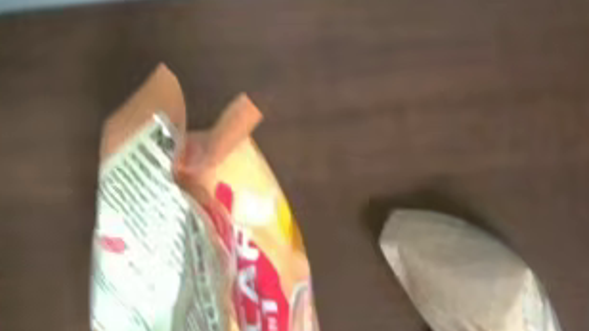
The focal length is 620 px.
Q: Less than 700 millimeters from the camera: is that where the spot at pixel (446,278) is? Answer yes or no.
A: yes
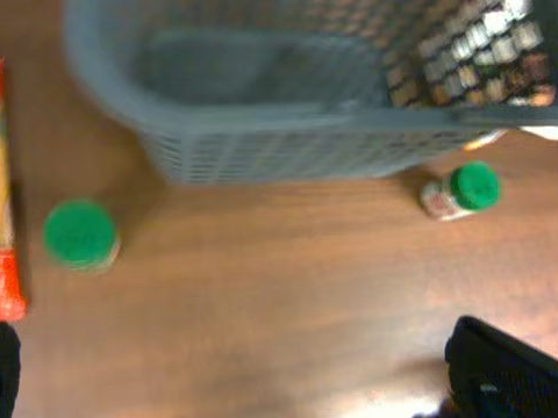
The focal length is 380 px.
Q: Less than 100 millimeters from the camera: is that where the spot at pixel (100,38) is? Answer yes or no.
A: no
